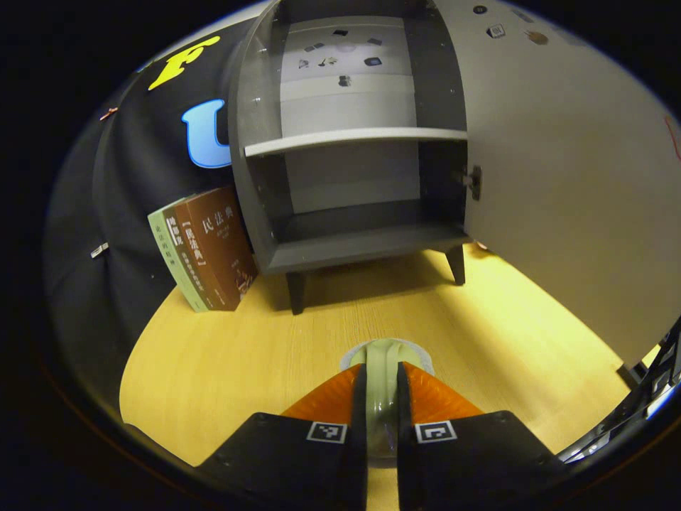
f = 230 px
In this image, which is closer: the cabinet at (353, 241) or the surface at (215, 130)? The cabinet at (353, 241).
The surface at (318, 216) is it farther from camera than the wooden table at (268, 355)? Yes.
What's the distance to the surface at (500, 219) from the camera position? 24.9 centimeters.
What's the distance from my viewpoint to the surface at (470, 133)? 26.3 centimeters.
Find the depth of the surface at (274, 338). 37.3 centimeters.
